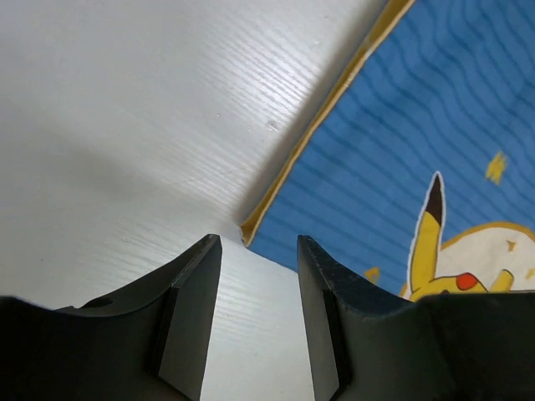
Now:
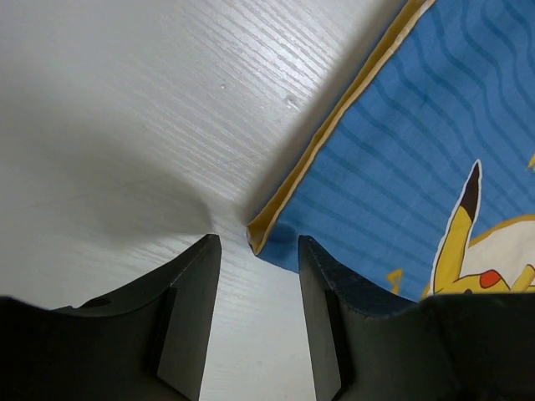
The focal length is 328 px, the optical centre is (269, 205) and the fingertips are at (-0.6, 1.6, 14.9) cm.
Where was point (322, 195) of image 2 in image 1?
[300, 198]
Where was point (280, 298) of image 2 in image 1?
[272, 291]
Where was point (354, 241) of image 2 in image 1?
[331, 239]
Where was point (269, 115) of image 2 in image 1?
[255, 136]
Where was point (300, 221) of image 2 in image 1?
[282, 220]
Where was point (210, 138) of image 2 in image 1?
[208, 154]
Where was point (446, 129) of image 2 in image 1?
[402, 145]
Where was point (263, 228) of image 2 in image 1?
[252, 226]
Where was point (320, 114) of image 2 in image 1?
[296, 134]
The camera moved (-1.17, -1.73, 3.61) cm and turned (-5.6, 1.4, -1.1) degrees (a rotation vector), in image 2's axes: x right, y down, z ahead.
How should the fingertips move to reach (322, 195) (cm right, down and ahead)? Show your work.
Match in image 1: (300, 198)
Lens distortion: small
Corrected for the turn = (300, 198) rotated by (5.6, -1.4, 1.1) degrees = (293, 166)
Parallax in x = 293 - 322 = -29 px
Pixels from centre = 293 - 269 = 24 px
Depth = (focal length × move right - pixels from centre × move ahead) / parallax = (328 × (-1.17) - 24 × 3.61) / (-29) = (-383.76 - 86.64) / (-29) = -470.4 / (-29) = 16.2 cm
Right of the camera = (x - centre x) × depth / focal length = (322 - 269) × 16.2 / 328 = 2.6 cm
Down from the camera = (y - centre y) × depth / focal length = (195 - 205) × 16.2 / 328 = -0.5 cm
From the fingertips = (right, down, depth) - fingertips = (2.6, -0.5, 16.2) - (-0.6, 1.6, 14.9) = (3.2, -2.1, 1.3) cm
Between the fingers? no
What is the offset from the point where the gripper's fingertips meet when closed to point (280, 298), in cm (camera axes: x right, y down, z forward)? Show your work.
Match in image 1: (272, 291)
Lens distortion: small
Corrected for the turn = (272, 291) rotated by (5.6, -1.4, 1.1) degrees = (263, 257)
Parallax in y = 257 - 298 = -41 px
Pixels from centre = 257 - 205 = 52 px
Depth = (focal length × move down - pixels from centre × move ahead) / parallax = (328 × (-1.73) - 52 × 3.61) / (-41) = (-567.44 - 187.72) / (-41) = -755.16 / (-41) = 18.4 cm
Right of the camera = (x - centre x) × depth / focal length = (280 - 269) × 18.4 / 328 = 0.6 cm
Down from the camera = (y - centre y) × depth / focal length = (298 - 205) × 18.4 / 328 = 5.2 cm
From the fingertips = (right, down, depth) - fingertips = (0.6, 5.2, 18.4) - (-0.6, 1.6, 14.9) = (1.2, 3.6, 3.5) cm
Between the fingers? no
